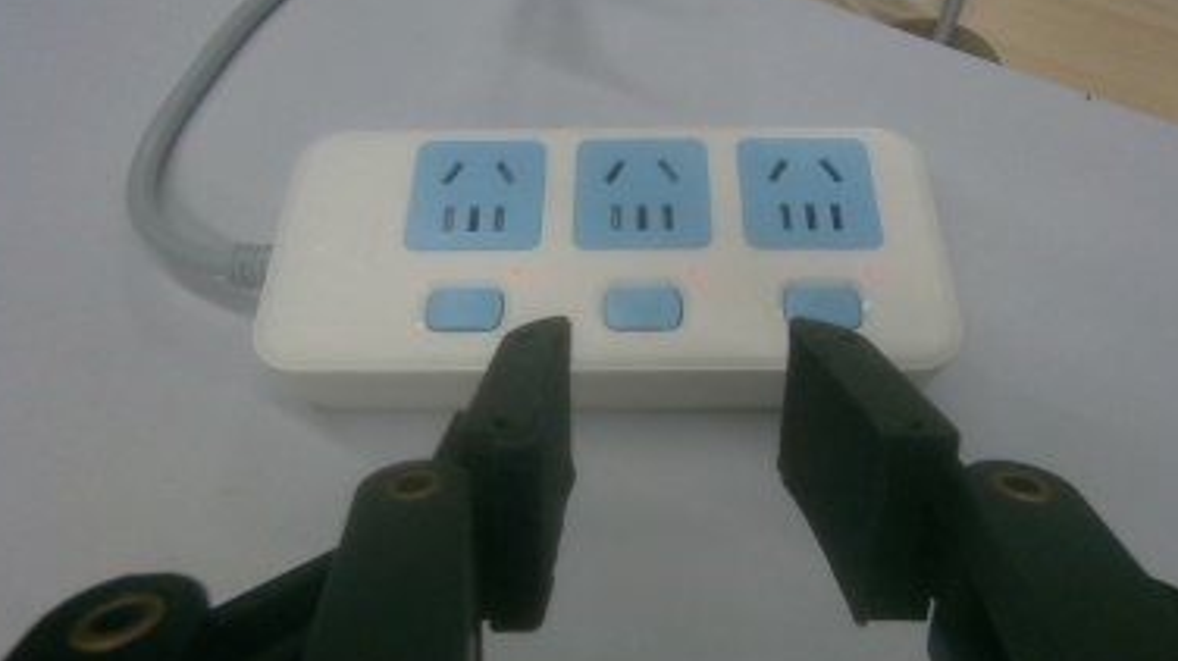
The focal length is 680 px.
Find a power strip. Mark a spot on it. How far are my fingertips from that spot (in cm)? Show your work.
Where the fingertips would meet: at (672, 378), depth ≈ 11.2 cm
Power strip: at (606, 274), depth ≈ 16.3 cm
Ahead = object depth - fingertip depth = 16.3 - 11.2 = 5.1 cm
Right of the fingertips ≈ -1.2 cm
Down from the fingertips ≈ -2.1 cm
Straight-line distance = √(ahead² + right² + down²) = √(5.1² + (-1.2)² + (-2.1)²) = 5.6 cm
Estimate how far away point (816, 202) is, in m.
0.171
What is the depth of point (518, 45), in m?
0.236
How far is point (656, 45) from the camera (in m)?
0.236
